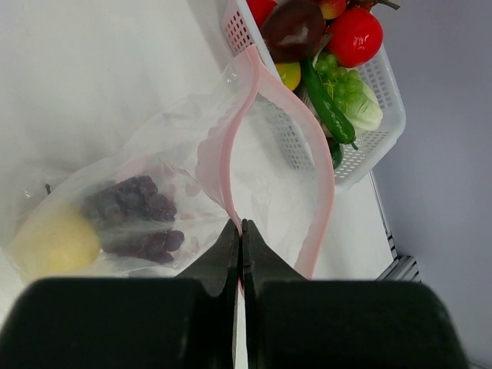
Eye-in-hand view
[request] 4 centimeters of clearance, enough for the yellow fruit at (x=60, y=244)? (Y/N)
[reply] N
